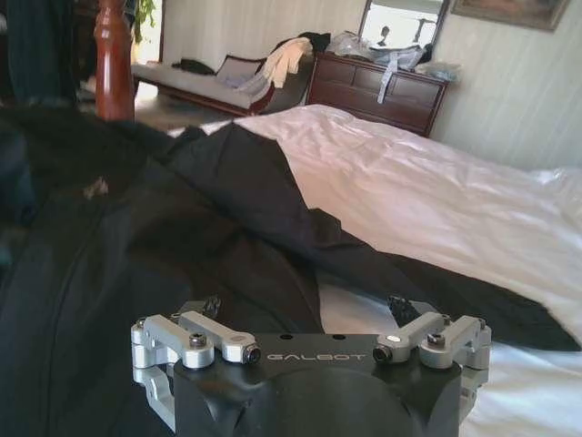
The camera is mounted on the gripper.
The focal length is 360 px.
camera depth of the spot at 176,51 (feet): 14.2
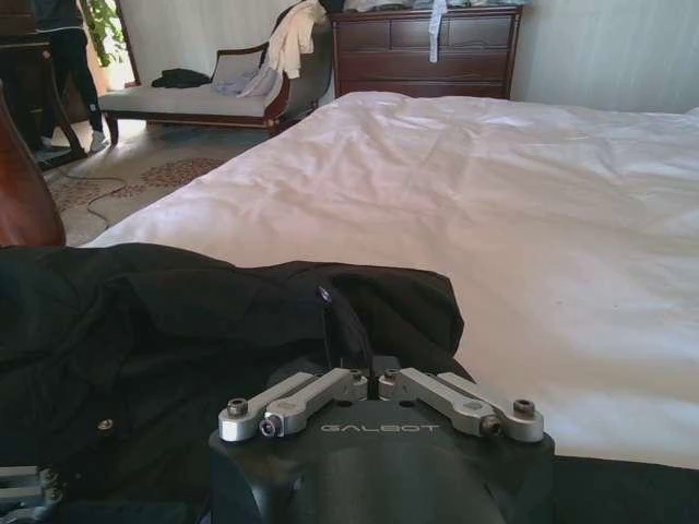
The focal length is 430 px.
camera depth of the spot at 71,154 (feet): 10.4
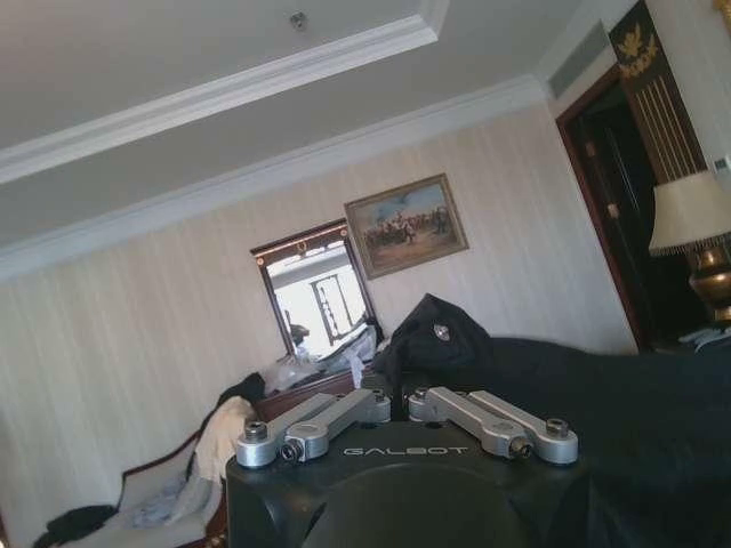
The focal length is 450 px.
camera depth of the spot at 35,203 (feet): 9.3
